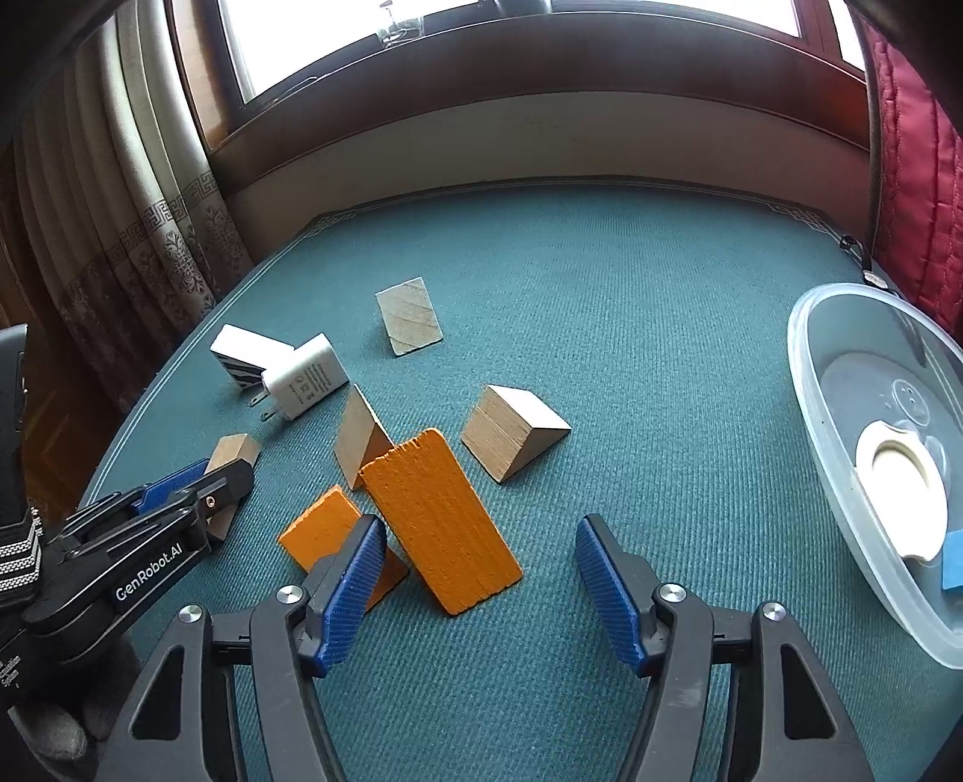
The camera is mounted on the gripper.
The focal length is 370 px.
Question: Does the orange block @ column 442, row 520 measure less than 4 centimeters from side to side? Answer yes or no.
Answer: Yes.

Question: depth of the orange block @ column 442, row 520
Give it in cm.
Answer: 11.3

